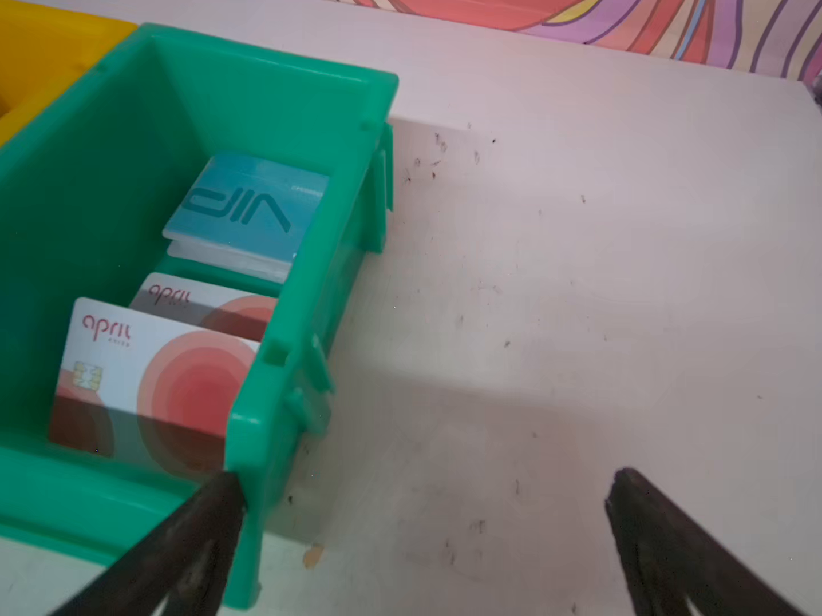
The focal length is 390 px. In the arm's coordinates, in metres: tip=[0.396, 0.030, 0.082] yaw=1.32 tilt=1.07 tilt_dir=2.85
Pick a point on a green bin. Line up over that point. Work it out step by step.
Green bin: pixel (42, 233)
Where the gripper would land: (413, 516)
Offset right in the picture ≈ -0.139 m
Offset up in the picture ≈ 0.079 m
Picture right, in the arm's axes = (cos(yaw), sin(yaw)) = (cos(1.32), sin(1.32)) = (0.248, 0.969)
Picture up, in the arm's axes = (-sin(yaw), cos(yaw)) = (-0.969, 0.248)
Move = offset right × picture right + offset up × picture up = -0.139 × (0.248, 0.969) + 0.079 × (-0.969, 0.248) = (-0.111, -0.115) m
New position = tip + move = (0.396, 0.030) + (-0.111, -0.115) = (0.285, -0.085) m
Length of the move = √((-0.111)² + (-0.115)²) = 0.160 m
Lined up before moving (within 0.02 m)? 0.160 ≥ 0.02, so no
